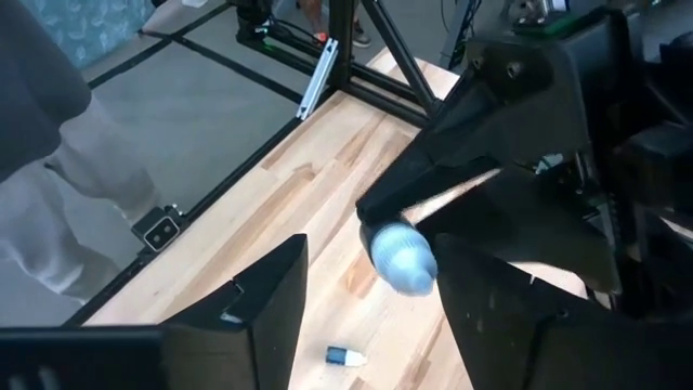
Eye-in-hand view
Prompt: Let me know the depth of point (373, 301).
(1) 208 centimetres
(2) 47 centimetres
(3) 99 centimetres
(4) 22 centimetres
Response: 2

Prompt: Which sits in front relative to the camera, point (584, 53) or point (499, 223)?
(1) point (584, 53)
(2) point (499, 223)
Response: 1

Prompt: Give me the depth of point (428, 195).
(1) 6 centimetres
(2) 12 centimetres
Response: 2

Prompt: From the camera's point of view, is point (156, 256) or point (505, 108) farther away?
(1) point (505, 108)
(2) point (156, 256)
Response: 2

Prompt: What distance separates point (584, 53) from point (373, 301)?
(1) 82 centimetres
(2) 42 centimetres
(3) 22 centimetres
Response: 2

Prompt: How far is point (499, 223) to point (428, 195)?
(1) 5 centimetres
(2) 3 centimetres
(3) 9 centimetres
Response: 2

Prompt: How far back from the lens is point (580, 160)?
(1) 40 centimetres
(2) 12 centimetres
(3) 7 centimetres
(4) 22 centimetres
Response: 2

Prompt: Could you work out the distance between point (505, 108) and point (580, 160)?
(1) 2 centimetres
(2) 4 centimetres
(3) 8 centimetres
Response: 2

